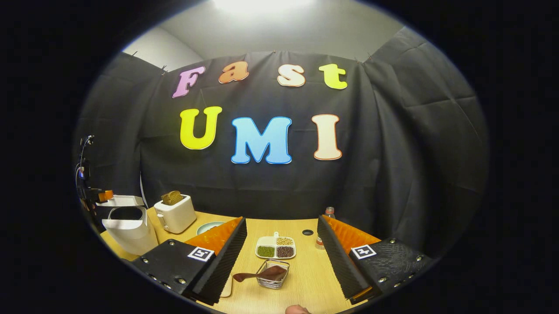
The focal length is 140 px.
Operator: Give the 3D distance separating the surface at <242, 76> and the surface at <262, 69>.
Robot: about 0.160 m
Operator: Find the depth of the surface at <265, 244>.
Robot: about 0.470 m
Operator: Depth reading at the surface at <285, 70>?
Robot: about 0.816 m
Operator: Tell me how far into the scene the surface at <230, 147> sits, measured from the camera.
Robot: about 0.782 m
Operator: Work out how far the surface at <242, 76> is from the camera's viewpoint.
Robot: about 0.796 m
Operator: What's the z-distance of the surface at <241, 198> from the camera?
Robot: about 0.777 m
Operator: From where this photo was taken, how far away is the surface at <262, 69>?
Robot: about 0.812 m
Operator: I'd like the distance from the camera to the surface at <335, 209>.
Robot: about 0.756 m
